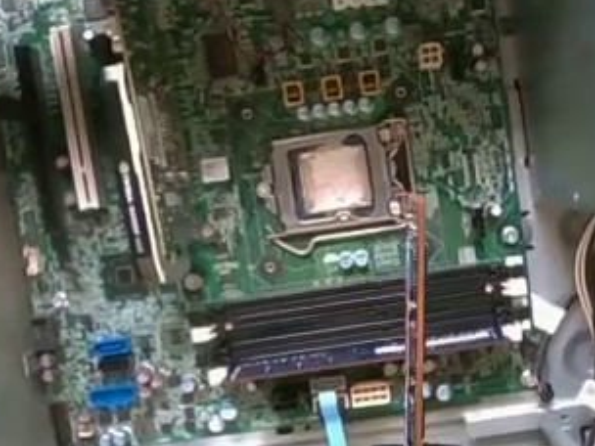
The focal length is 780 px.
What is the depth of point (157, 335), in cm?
38.3
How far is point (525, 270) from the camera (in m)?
0.38
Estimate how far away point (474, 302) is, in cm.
37.2
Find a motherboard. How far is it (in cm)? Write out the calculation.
Pixel: (222, 132)
Edge pixels: (14, 195), (509, 130)
Apparent size = √((509 - 14)² + (195 - 130)²) = 499 px
True size ≈ 24.3 cm
Distance from the camera = focal length × true size / apparent size = 780 × 24.3 / 499 = 38.0 cm
